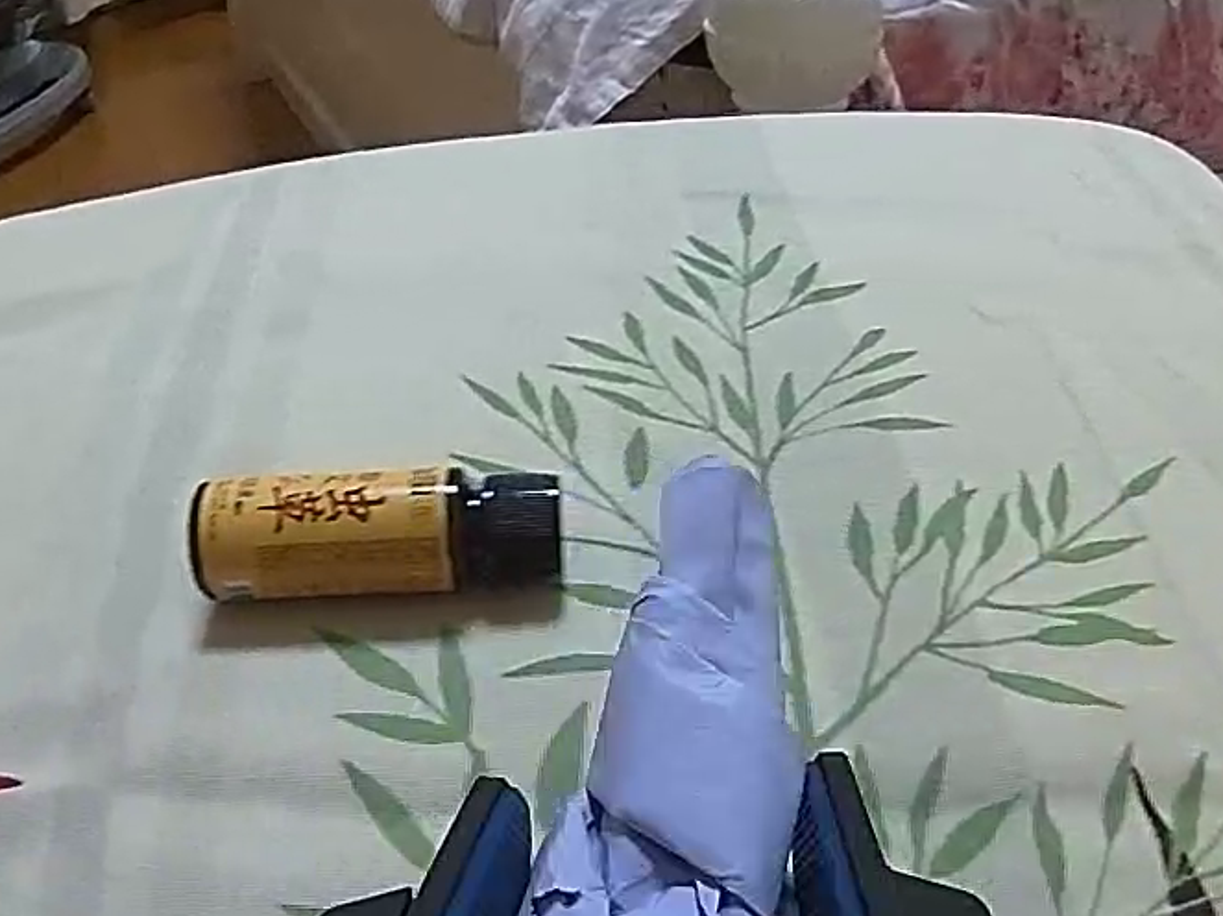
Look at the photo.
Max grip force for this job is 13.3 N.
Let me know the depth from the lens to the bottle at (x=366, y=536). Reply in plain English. Maybe 20.2 cm.
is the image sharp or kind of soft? It's a bit soft, with fine detail smeared, though the main shapes are clear.
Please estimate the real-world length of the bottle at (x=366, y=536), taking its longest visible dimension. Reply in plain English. I'd put the bottle at (x=366, y=536) at 7.1 cm.
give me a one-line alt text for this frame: A gripper's wrist view of a small yellow-labelled bottle and a paper-wrapped object on a leaf-print surface.
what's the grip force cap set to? The grip force cap is 13.3 N.
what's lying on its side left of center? small bottle with a black cap
